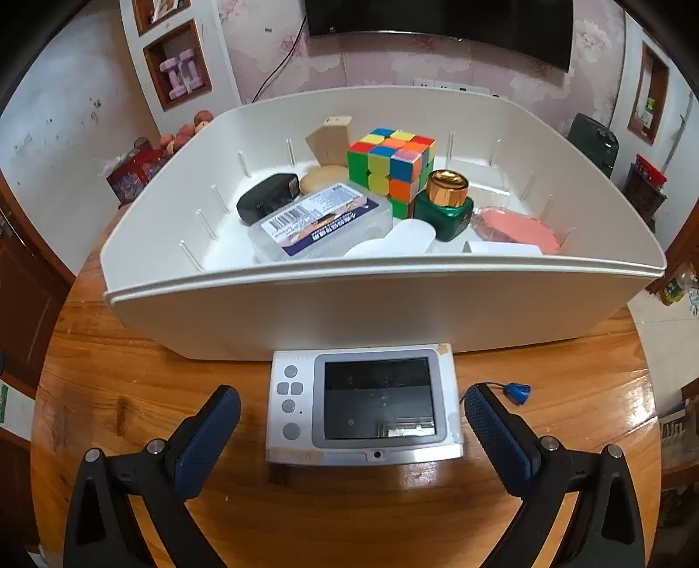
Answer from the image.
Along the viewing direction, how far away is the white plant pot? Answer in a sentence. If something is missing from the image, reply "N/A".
N/A
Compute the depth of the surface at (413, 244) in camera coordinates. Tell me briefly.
Around 16.3 centimeters.
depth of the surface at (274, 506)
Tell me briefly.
Roughly 10.6 centimeters from the viewpoint.
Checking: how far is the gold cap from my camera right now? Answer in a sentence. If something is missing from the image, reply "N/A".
That's 16.1 centimeters.
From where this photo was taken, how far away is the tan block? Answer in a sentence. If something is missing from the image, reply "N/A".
That's 20.7 centimeters.
